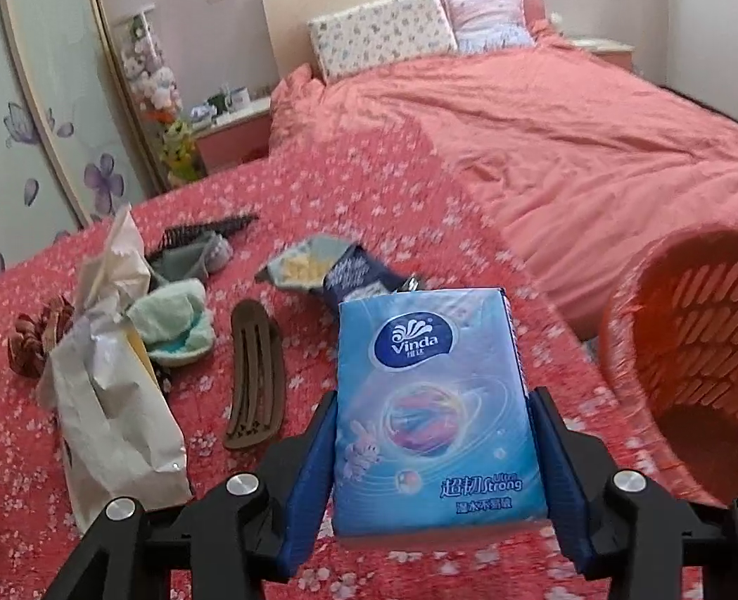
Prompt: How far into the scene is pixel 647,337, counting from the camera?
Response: Around 27 centimetres.

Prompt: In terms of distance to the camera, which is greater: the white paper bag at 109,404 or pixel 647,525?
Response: The white paper bag at 109,404.

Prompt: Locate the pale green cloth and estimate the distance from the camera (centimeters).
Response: 176,320, 27 centimetres

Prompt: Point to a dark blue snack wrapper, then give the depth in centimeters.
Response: 348,270, 24 centimetres

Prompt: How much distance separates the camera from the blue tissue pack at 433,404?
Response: Around 10 centimetres.

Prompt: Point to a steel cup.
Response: Not in the image.

